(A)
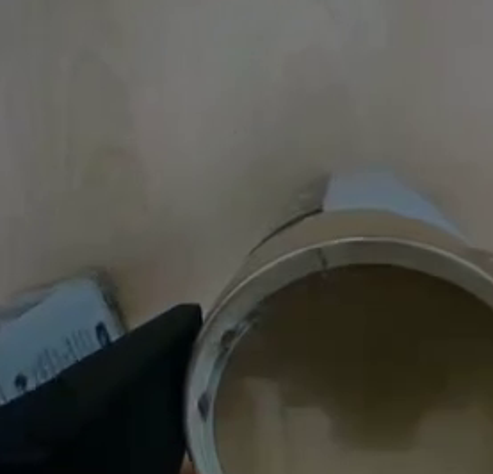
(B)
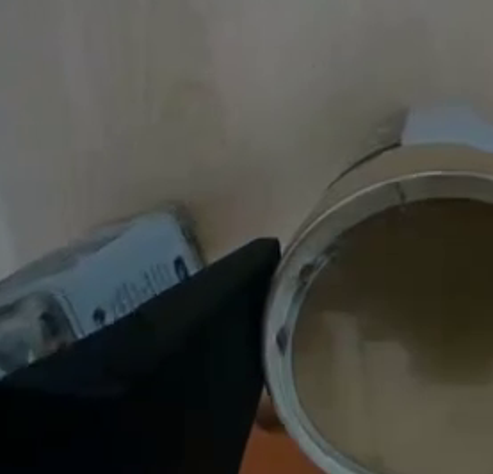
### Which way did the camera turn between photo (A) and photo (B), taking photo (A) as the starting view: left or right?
Left

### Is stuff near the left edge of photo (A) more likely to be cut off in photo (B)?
No

